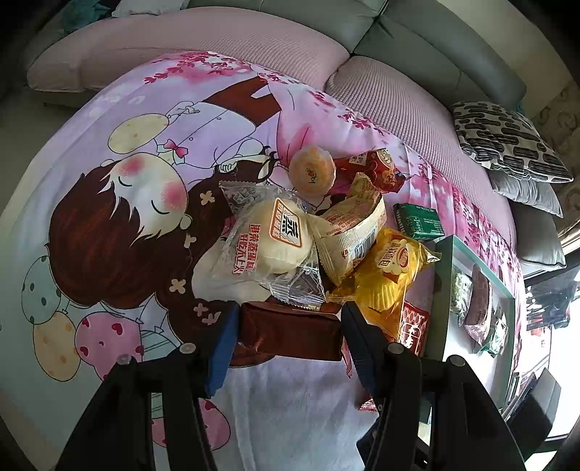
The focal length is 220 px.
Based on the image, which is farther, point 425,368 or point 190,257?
point 190,257

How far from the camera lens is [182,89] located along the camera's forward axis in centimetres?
19.9

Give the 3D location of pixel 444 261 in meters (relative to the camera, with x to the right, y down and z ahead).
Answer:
(0.191, 0.014, 0.226)

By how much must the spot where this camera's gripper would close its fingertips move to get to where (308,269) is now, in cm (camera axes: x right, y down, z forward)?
(1.3, -2.2, 1.4)

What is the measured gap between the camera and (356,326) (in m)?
0.088

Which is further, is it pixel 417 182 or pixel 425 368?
pixel 417 182

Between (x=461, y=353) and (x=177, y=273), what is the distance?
1.118 ft

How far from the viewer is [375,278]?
160 millimetres

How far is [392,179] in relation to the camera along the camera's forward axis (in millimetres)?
191

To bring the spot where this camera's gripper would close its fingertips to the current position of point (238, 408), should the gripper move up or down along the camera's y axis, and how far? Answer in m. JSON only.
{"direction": "down", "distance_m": 0.082}

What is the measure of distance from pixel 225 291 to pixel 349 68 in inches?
25.29

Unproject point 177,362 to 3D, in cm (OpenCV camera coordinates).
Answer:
(-4.0, 4.0, 6.5)

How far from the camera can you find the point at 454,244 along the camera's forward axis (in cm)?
23.7

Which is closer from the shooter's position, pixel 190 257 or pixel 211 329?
pixel 211 329

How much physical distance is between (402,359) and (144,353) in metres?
0.160

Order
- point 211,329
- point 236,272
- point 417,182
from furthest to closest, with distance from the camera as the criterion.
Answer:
1. point 417,182
2. point 236,272
3. point 211,329

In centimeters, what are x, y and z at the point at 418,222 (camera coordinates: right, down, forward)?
(14.4, -3.0, 21.7)

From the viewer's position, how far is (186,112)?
0.187 m

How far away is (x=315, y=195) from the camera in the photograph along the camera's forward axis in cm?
20.3

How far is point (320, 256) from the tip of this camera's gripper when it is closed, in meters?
0.052

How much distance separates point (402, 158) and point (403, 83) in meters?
0.446

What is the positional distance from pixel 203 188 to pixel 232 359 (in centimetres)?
13.8

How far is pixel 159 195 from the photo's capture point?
0.159 m

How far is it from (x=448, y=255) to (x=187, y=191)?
0.290 metres

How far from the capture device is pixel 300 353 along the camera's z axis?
0.105m

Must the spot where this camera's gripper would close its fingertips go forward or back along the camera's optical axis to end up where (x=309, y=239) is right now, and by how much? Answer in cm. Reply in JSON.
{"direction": "forward", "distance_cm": 2.6}

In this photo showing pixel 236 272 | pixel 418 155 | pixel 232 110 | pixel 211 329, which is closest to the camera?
pixel 211 329
